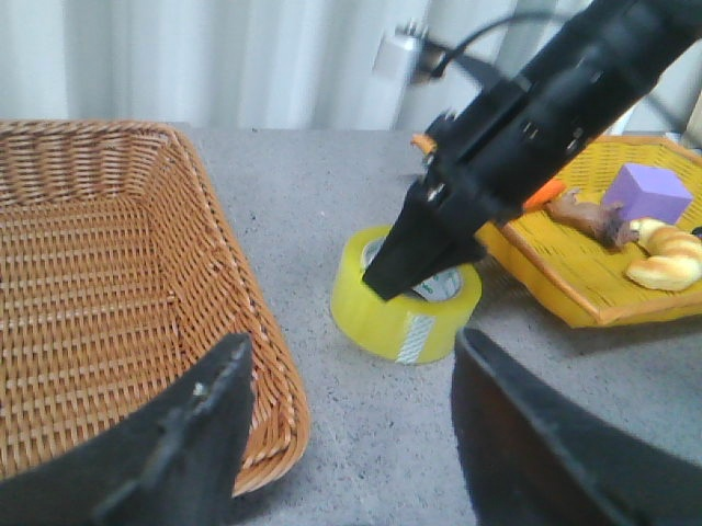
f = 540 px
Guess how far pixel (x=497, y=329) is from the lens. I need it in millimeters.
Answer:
454 millimeters.
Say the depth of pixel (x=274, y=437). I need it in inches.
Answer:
10.1 inches.
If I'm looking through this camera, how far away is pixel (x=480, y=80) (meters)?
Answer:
0.297 meters.
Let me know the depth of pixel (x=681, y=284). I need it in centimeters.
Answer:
53.2 centimeters.
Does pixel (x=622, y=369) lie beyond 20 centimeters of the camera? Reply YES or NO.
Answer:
YES.
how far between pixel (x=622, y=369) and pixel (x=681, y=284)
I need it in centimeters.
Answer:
14.2 centimeters.
